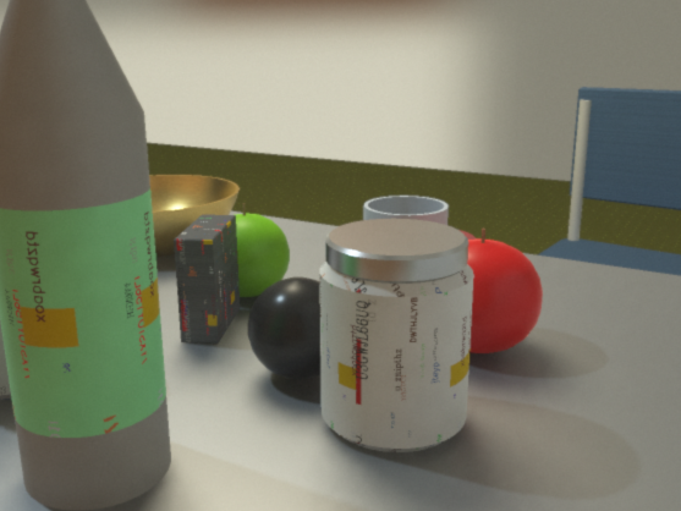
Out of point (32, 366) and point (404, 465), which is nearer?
point (32, 366)

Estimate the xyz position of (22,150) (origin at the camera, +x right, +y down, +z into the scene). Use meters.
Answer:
(-0.133, -0.044, 0.307)

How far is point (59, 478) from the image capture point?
1.164 feet

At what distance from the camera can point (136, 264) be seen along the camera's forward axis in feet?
1.13

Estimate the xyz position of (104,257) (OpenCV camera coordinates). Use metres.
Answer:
(-0.105, 0.001, 0.329)

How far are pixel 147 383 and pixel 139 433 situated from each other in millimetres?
25

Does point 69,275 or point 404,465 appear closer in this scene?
point 69,275

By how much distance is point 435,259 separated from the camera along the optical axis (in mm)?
380

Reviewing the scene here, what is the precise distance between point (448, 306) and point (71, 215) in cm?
19.0

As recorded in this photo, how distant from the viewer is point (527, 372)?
1.658ft

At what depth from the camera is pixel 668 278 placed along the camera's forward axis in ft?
2.25

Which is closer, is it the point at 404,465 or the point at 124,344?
the point at 124,344

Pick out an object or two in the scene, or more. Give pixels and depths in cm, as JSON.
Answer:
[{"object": "jar", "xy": [395, 333], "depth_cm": 38.4}, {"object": "ball", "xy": [287, 328], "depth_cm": 45.8}, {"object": "box", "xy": [207, 278], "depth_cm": 53.1}]

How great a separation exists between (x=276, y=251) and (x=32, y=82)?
1.070 ft

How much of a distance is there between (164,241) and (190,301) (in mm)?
194

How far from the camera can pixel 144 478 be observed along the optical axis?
372 mm

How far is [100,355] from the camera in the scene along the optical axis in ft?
1.11

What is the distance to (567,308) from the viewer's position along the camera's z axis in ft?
2.02
